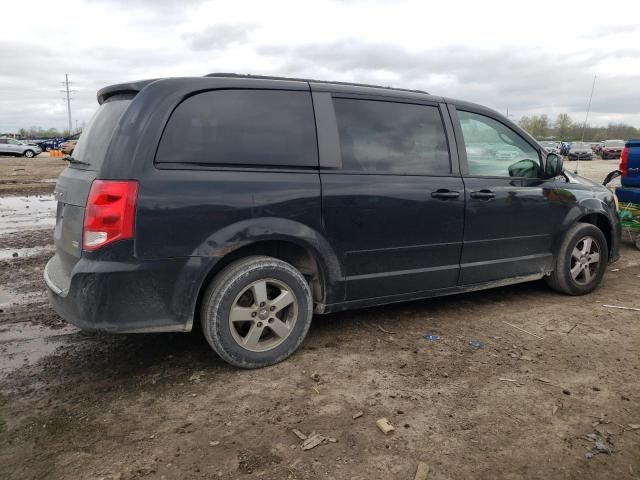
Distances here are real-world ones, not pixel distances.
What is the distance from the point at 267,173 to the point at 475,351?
199cm

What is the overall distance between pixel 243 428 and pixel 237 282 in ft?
3.03

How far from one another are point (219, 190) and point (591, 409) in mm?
2567

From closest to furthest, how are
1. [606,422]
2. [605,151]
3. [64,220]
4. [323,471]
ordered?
[323,471] → [606,422] → [64,220] → [605,151]

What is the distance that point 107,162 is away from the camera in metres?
3.05

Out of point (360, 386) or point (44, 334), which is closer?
point (360, 386)

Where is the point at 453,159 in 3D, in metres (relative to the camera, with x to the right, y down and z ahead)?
(1.10, -0.66, 4.21)

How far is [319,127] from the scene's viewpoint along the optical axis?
11.9ft

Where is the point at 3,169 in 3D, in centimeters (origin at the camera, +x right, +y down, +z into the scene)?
(-1610, -359, 2600)

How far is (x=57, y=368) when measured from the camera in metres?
3.51

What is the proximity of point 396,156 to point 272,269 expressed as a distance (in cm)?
134

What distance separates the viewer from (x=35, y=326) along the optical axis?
4.28m

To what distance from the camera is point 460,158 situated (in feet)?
13.9

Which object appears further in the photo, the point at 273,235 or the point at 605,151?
the point at 605,151

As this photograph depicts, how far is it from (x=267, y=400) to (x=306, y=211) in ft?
4.11

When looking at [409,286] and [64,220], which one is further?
[409,286]

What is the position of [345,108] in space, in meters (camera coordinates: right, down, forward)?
(0.19, -0.97, 3.77)

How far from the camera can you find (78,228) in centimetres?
314

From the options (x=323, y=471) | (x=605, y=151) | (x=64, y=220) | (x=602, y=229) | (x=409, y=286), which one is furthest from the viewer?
(x=605, y=151)

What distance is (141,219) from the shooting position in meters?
2.99

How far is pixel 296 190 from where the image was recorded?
345cm

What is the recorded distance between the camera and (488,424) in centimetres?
280

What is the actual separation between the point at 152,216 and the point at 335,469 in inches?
68.0
